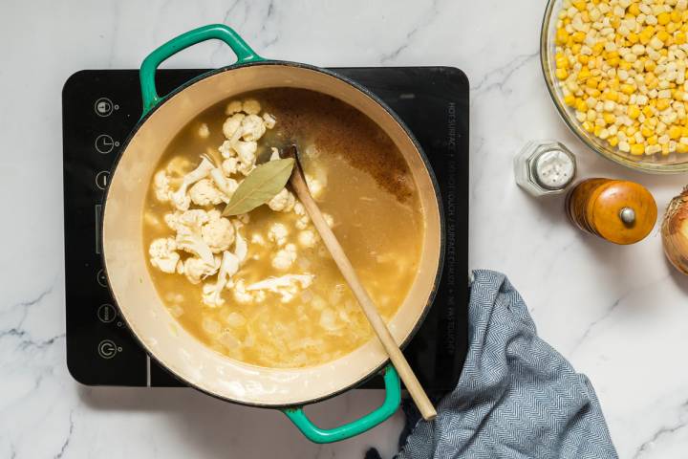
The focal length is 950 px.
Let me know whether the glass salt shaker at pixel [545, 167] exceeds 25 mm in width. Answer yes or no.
Yes.
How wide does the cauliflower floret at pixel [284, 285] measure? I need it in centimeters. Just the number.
2.2
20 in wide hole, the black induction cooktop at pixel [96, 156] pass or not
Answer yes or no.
Yes.
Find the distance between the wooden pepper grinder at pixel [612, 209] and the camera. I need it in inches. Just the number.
30.1
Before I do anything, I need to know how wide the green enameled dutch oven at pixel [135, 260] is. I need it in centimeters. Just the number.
27.2
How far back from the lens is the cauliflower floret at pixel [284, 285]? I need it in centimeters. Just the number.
78.4
